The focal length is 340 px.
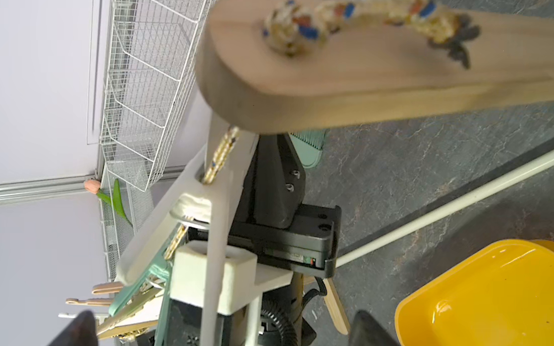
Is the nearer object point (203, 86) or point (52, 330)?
point (203, 86)

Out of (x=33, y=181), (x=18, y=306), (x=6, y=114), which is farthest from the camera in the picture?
(x=33, y=181)

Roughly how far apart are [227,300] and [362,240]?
53.7 centimetres

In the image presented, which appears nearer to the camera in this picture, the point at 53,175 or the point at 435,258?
the point at 435,258

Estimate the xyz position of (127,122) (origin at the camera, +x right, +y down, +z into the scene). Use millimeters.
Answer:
(-365, -114, 767)

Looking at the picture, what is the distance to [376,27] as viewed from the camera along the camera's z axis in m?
0.074

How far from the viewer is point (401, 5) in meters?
0.068

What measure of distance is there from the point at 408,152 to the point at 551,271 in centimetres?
20.4

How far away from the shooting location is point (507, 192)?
1.536 feet

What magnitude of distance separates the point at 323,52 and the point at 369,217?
1.939ft

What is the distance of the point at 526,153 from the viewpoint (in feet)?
1.466

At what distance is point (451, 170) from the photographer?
516 mm

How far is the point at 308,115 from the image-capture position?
6.8 cm

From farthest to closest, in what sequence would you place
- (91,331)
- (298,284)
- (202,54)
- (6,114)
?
(6,114) > (298,284) > (91,331) > (202,54)

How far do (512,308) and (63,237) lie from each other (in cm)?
92.5

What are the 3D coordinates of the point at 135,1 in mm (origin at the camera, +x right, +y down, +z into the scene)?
(-243, -276, 530)

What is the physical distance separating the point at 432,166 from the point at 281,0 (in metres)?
0.516

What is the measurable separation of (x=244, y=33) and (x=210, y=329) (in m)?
0.108

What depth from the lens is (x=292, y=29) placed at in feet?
0.196

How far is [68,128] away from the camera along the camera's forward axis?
2.345ft

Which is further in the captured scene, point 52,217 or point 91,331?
point 52,217

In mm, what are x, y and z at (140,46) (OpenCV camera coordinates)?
(-269, -232, 612)

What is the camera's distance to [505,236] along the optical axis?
47.6cm
